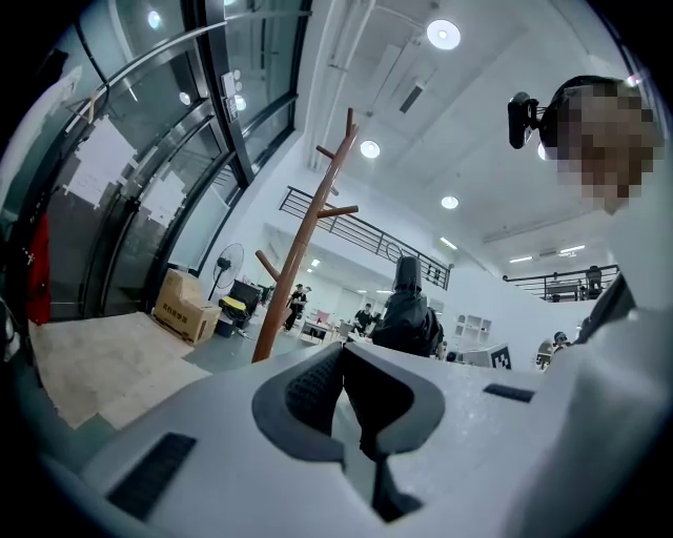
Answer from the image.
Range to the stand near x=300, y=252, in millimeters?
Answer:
323 mm
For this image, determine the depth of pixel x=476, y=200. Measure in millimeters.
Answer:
3860 mm
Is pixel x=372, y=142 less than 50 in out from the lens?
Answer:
No
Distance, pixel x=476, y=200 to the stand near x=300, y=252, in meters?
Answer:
6.091 m
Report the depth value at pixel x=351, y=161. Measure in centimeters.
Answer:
441.6 cm
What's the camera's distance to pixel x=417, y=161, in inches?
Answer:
144.8 in
